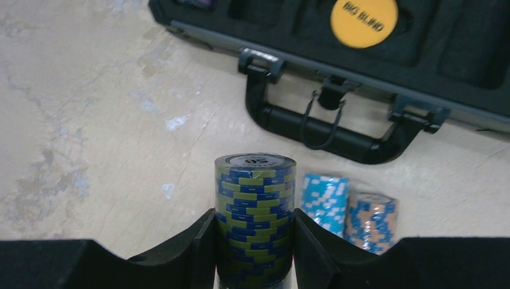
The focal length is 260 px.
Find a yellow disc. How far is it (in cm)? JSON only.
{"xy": [364, 18], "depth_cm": 19.8}
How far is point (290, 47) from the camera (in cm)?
19.1
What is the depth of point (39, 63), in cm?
29.8
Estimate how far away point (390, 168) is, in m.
0.23
